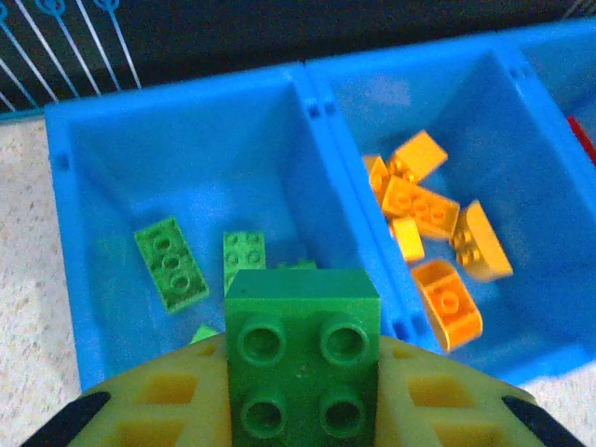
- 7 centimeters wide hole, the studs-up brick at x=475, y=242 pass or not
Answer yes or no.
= yes
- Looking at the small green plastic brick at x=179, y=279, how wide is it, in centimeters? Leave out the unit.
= 3.1
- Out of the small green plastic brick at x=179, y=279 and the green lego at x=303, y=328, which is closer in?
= green lego
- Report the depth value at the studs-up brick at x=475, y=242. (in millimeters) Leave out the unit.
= 292
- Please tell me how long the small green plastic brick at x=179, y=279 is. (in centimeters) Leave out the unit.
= 6.6
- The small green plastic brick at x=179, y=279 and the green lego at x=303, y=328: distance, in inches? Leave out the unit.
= 8.3
